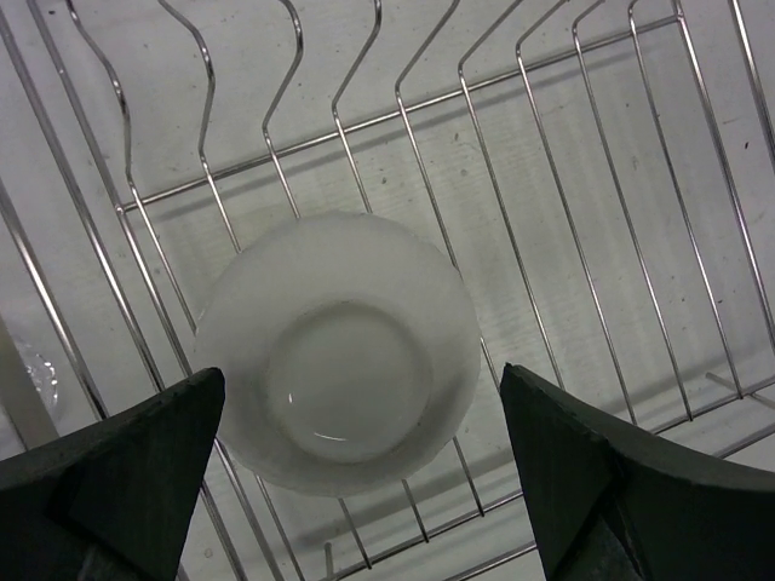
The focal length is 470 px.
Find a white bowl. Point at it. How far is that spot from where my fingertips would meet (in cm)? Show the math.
Where the fingertips would meet: pixel (368, 372), depth ≈ 14.8 cm
White bowl: pixel (340, 329), depth ≈ 14.8 cm
Ahead = object depth − fingertip depth = 14.8 − 14.8 = 0.0 cm
Right of the fingertips ≈ -0.9 cm
Down from the fingertips ≈ -1.3 cm
Straight-line distance = √(ahead² + right² + down²) = √(0.0² + (-0.9)² + (-1.3)²) = 1.6 cm
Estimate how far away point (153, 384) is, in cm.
22.8
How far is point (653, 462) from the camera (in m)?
0.08
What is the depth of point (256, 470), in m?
0.17
